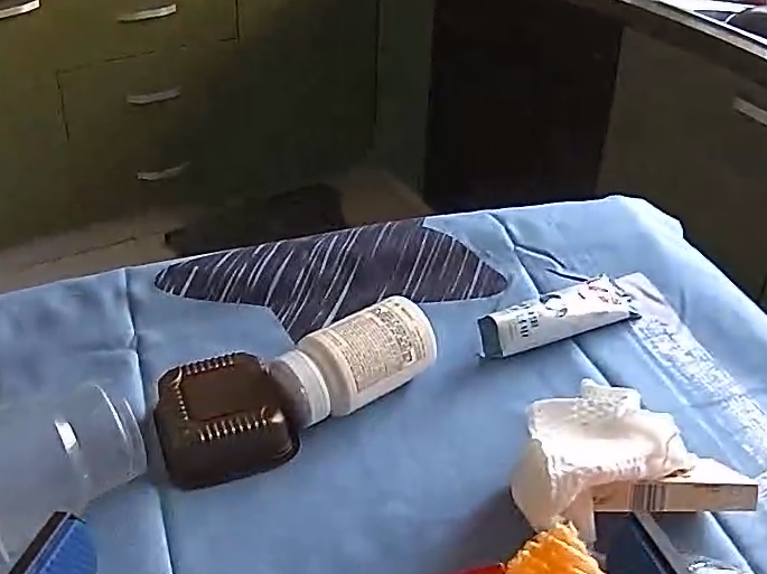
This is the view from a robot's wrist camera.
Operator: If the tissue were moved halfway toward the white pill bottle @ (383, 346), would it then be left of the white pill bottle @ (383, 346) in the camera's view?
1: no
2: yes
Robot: 1
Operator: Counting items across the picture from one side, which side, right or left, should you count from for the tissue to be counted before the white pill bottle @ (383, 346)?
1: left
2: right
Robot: 2
